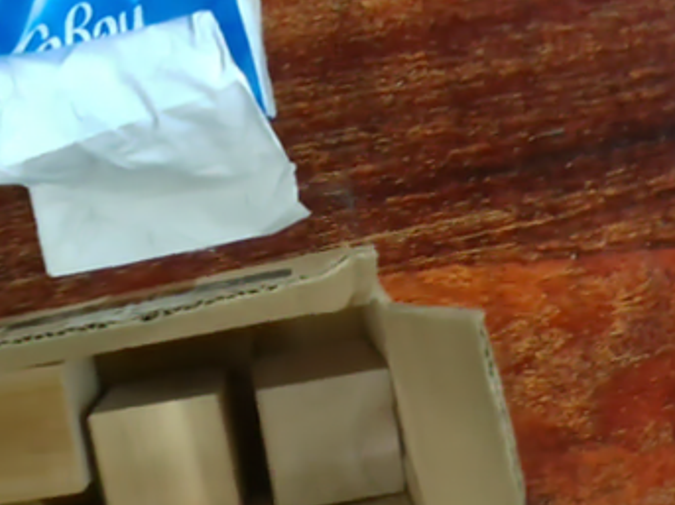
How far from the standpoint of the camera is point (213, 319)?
0.901 feet

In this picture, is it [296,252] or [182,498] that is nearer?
[182,498]

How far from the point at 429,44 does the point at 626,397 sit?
210 millimetres

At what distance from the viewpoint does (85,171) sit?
1.360ft

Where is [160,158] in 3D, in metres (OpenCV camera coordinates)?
(-0.081, -0.043, 0.407)

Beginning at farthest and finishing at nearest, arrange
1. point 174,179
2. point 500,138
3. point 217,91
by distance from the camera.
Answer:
point 500,138 > point 174,179 > point 217,91

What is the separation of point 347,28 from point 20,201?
186 millimetres

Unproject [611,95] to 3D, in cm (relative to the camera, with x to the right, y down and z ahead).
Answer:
(13.5, -7.8, 45.8)

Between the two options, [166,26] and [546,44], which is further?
[546,44]

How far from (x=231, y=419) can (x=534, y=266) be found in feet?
0.573

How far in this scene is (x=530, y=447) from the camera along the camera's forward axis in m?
0.475

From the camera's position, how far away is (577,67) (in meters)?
0.456

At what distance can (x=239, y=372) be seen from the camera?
45.2cm

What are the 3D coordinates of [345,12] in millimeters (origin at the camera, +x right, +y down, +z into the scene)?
(3, -118, 446)

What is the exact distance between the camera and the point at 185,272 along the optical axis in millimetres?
453

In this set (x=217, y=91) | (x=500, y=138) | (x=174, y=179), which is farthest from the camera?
(x=500, y=138)

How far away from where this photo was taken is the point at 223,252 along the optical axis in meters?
0.453

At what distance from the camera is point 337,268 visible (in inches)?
10.53

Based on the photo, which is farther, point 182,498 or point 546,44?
point 546,44

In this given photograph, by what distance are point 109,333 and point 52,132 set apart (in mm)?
162

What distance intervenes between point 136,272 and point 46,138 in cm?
8.8

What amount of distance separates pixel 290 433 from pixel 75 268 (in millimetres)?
144

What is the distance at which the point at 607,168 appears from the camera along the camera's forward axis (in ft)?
1.515
